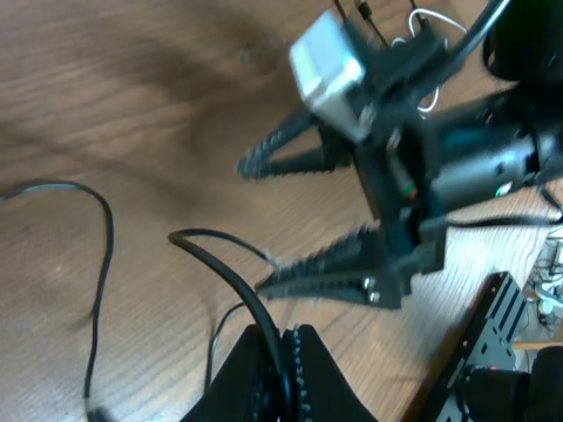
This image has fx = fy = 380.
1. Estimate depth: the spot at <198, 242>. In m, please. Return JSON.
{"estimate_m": 0.333}
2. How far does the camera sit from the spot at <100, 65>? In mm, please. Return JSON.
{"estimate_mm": 330}
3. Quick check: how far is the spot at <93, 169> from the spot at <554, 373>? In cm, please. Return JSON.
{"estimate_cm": 43.4}
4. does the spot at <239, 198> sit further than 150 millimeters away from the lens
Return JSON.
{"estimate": true}
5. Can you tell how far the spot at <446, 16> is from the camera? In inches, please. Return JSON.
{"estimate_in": 27.7}
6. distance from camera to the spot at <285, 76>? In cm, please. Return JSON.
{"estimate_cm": 44.4}
